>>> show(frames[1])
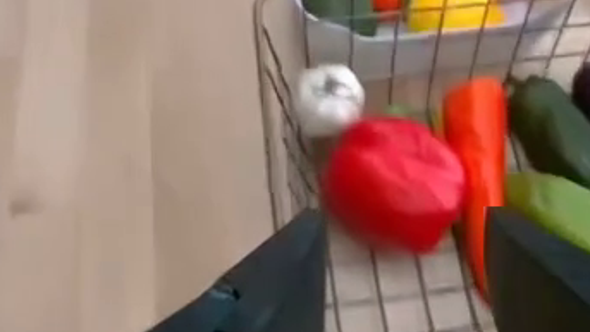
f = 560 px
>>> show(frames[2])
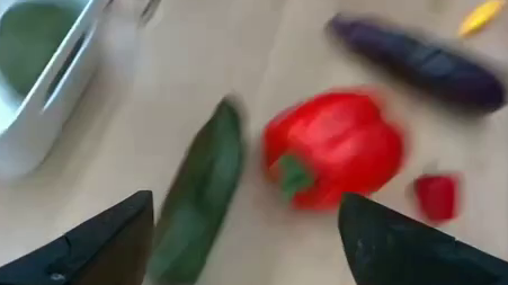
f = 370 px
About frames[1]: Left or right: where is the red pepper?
Right
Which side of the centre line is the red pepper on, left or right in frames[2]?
Right
